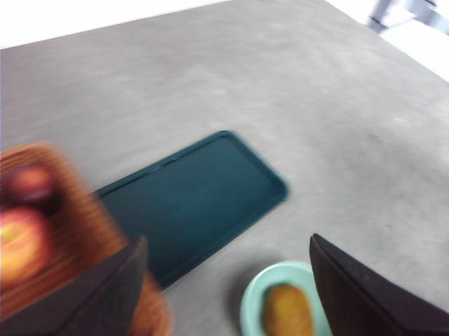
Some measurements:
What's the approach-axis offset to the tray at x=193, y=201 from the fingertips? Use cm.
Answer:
The tray at x=193, y=201 is 30.9 centimeters ahead.
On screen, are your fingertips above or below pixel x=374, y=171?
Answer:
The fingertips appear below pixel x=374, y=171 in the 2D image.
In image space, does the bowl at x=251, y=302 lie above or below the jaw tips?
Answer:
The bowl at x=251, y=302 appears below the jaw tips in the photo.
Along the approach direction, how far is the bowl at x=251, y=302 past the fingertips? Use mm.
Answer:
Close to 199 millimeters.
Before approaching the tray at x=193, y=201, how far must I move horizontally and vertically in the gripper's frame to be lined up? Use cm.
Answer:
Aligning the claw with the tray at x=193, y=201 in the gripper's frame takes 5.4 centimeters to the left and 13.4 centimeters down.
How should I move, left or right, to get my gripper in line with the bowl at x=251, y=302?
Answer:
Should be right.
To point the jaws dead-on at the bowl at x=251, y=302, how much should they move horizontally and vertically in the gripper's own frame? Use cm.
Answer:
Move the gripper 2.5 centimeters to the right and 21.6 centimeters down.
